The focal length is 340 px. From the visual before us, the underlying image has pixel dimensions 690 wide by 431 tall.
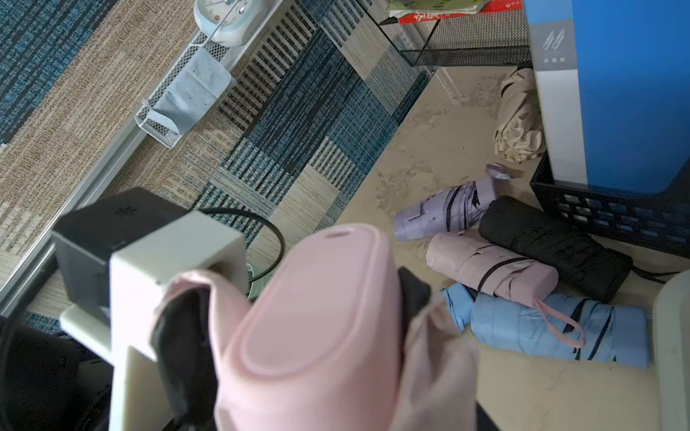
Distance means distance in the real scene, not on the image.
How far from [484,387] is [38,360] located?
41.2cm

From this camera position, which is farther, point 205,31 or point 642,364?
point 205,31

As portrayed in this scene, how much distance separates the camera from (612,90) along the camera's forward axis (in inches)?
10.88

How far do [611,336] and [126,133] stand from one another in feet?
2.219

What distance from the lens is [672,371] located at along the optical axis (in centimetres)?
20.2

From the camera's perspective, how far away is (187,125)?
1.610 feet

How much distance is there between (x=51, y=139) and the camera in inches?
20.06

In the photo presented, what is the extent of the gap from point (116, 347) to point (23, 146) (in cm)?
55.4

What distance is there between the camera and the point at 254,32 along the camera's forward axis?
20.40 inches

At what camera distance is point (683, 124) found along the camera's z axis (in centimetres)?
26.1

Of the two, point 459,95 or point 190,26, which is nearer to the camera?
point 190,26

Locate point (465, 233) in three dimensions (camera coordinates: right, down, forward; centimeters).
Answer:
(18.3, 2.6, 51.3)

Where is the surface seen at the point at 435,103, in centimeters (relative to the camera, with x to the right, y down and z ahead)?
(19.2, -22.0, 70.9)

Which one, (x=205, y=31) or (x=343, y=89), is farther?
(x=343, y=89)

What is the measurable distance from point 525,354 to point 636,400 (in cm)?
9.9

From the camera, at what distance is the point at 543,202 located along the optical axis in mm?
401

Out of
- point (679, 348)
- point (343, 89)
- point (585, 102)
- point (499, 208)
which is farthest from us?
point (343, 89)

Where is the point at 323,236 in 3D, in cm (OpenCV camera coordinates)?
(-0.6, 0.5, 9.4)

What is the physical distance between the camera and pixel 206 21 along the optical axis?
0.497 m

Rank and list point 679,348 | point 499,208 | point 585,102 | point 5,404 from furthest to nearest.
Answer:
point 499,208, point 585,102, point 679,348, point 5,404

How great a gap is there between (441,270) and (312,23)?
1.643 feet

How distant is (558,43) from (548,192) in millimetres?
155

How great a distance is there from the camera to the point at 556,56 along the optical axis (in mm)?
289
